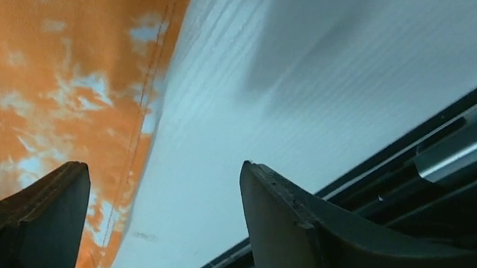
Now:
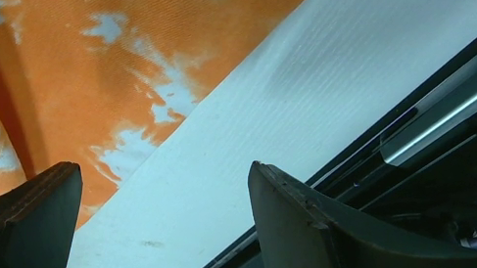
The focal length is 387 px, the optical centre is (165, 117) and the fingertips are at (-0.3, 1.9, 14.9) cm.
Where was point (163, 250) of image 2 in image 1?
[155, 244]
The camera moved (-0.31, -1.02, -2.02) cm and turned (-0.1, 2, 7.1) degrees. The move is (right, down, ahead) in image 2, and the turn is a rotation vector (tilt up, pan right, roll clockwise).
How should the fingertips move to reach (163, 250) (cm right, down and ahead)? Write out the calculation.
Match in image 1: (155, 244)
Lens distortion: small
Without the rotation = (155, 244) rotated by (0.1, -2, -7.1) degrees = (157, 244)
Parallax in x = 157 − 163 = -6 px, too small to triangulate
Depth ≈ 30.9 cm
Right of the camera ≈ -0.2 cm
Down from the camera ≈ 10.8 cm
Offset = (right, down, depth) − fingertips = (-0.2, 10.8, 30.9) − (-0.3, 1.9, 14.9) = (0.1, 8.9, 16.0) cm
If I closed now, would that point be between the fingertips? no
